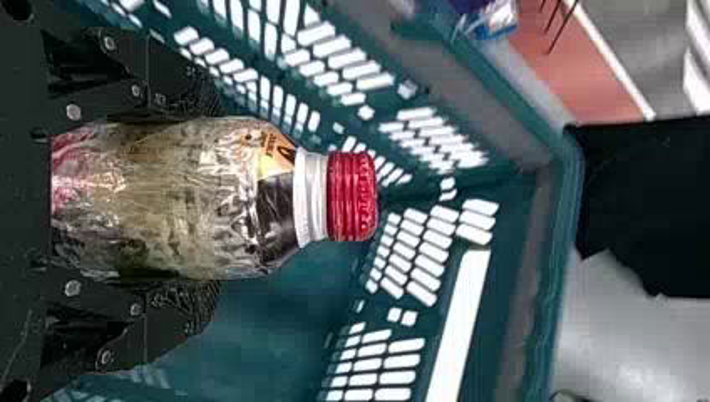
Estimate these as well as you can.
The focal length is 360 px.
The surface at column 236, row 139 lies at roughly 14.9 cm from the camera.
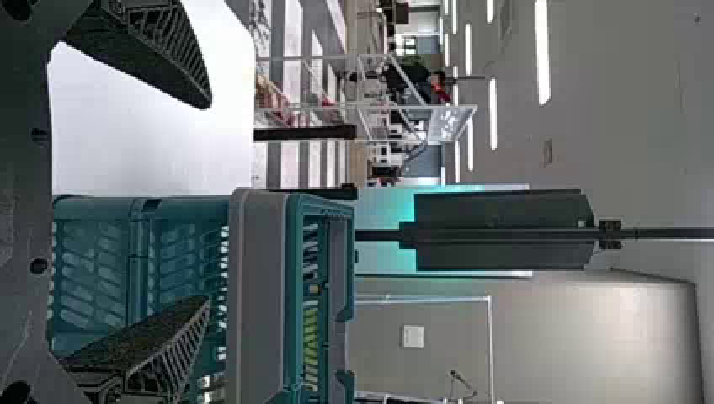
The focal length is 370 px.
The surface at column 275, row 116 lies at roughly 205.6 cm from the camera.
